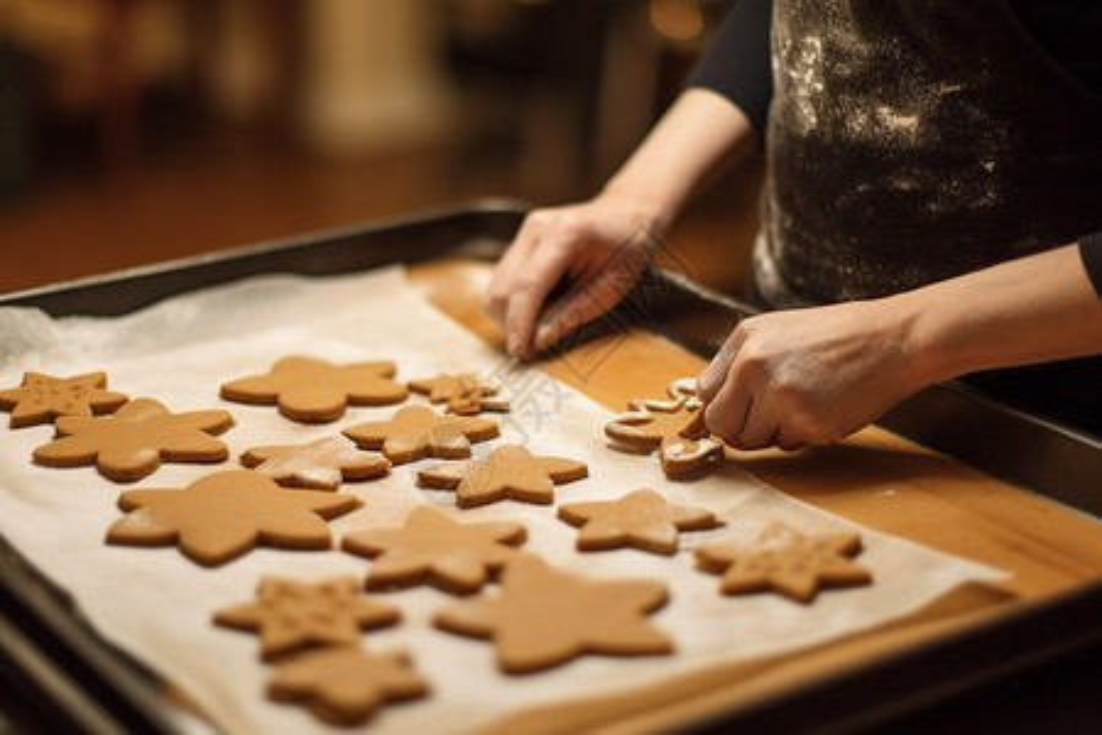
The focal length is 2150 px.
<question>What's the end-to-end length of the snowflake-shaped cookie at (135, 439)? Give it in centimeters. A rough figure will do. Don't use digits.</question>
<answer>Nine centimetres.</answer>
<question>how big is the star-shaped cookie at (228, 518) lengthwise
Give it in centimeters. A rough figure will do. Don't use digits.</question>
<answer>Ten centimetres.</answer>
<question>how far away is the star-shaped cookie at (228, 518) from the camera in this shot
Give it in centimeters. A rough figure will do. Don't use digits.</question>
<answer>Ninety centimetres.</answer>
